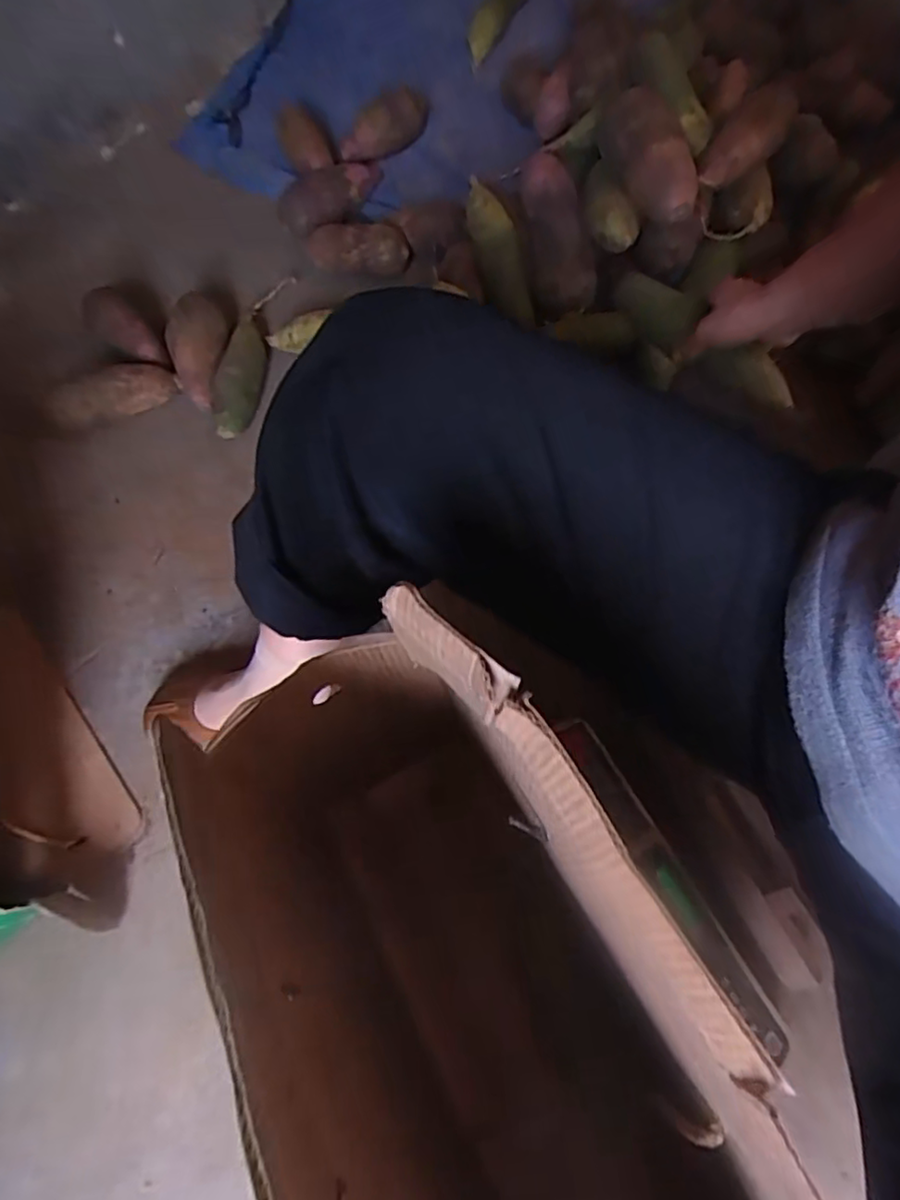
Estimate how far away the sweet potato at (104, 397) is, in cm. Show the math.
Opposite edges: (46, 411), (174, 375)
True size ≈ 17.1 cm
Size in the image = sqrt((174 - 46)^2 + (411 - 375)^2) = 133 px
Focal length ≈ 620 px
Depth = focal length * true size / size in the image = 620 * 17.1 / 133 = 79.7 cm
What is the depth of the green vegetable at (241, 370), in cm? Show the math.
Opposite edges: (254, 315), (224, 438)
True size ≈ 16.6 cm
Size in the image = sqrt((254 - 224)^2 + (438 - 315)^2) = 127 px
Depth = focal length * true size / size in the image = 620 * 16.6 / 127 = 81.0 cm
